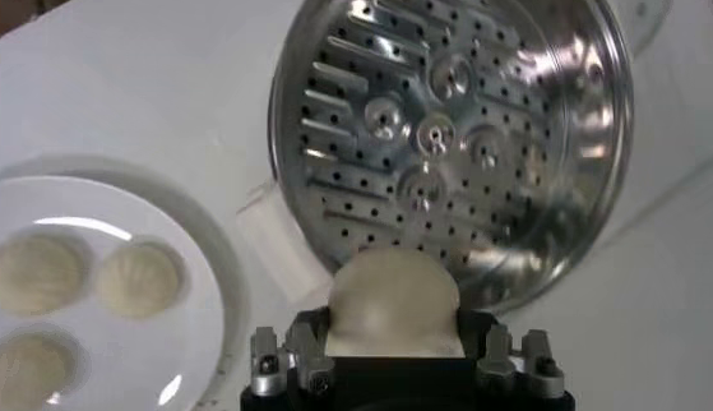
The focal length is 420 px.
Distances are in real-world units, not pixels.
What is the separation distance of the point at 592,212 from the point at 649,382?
38.3 centimetres

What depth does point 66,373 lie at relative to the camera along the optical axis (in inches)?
18.51

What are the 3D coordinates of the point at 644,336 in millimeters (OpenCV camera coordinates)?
(392, 177, 542)

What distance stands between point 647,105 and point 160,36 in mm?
624

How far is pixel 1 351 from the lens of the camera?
0.440 metres

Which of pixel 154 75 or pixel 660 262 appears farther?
pixel 660 262

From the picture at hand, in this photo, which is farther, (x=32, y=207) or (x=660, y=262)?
(x=660, y=262)

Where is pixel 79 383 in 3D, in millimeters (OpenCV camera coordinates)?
(-312, 201, 475)

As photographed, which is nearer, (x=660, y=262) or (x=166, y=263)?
(x=166, y=263)

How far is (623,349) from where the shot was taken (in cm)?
53.9

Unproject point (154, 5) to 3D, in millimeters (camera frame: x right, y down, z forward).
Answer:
(-203, -201, 434)

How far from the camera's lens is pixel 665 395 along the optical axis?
0.560 m

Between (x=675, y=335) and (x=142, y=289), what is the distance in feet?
2.271

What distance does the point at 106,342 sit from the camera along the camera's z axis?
1.554 feet

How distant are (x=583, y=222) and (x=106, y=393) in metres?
0.539

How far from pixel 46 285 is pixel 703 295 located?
0.812 metres

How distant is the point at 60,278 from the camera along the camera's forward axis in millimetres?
449

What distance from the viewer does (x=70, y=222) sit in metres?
0.445

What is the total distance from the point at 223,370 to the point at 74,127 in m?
0.316

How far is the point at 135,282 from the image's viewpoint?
18.40 inches

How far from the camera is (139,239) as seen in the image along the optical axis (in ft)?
1.508
